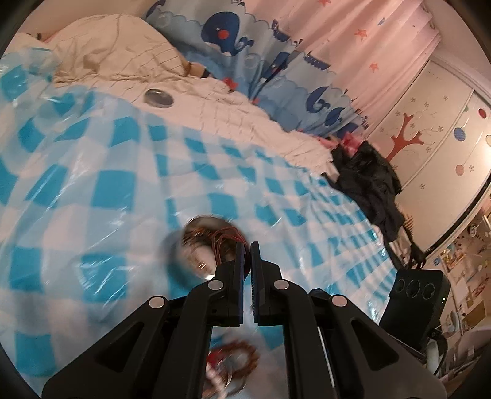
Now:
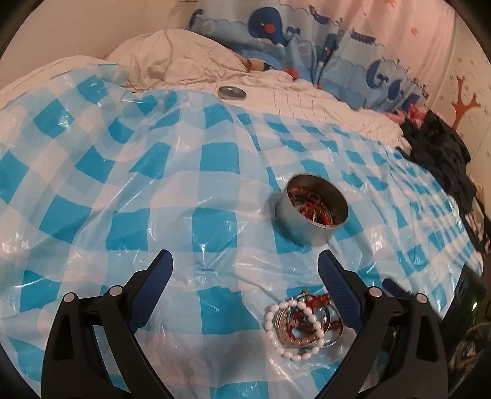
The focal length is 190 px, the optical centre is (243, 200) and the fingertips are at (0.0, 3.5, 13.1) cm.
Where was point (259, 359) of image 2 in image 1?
out of view
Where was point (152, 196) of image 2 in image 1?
[44, 232]
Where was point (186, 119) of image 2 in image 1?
[91, 134]
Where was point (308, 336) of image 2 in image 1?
[209, 389]
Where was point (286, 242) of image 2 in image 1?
[182, 291]
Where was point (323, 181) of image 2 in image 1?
[226, 224]
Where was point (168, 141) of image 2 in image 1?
[66, 161]
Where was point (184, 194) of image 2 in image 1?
[73, 235]
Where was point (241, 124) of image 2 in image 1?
[150, 144]
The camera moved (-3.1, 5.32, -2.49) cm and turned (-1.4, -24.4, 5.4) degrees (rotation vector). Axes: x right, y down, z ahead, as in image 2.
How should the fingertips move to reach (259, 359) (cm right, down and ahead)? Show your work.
In image 1: out of view, so can't triangulate
Estimated depth ≈ 12.2 cm
Right of the camera ≈ 1.3 cm
Down from the camera ≈ 13.9 cm
Offset = (right, down, depth) - fingertips = (1.3, 13.9, 12.2) - (0.0, 3.5, 13.1) = (1.3, 10.4, -0.9) cm
Between the fingers? no
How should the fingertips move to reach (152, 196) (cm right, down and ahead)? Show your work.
In image 1: (44, 232)
Lens distortion: too large to triangulate
Estimated depth ≈ 21.2 cm
Right of the camera ≈ -11.1 cm
Down from the camera ≈ -0.5 cm
Offset = (right, down, depth) - fingertips = (-11.1, -0.5, 21.2) - (0.0, 3.5, 13.1) = (-11.1, -4.0, 8.1) cm
Between the fingers? no
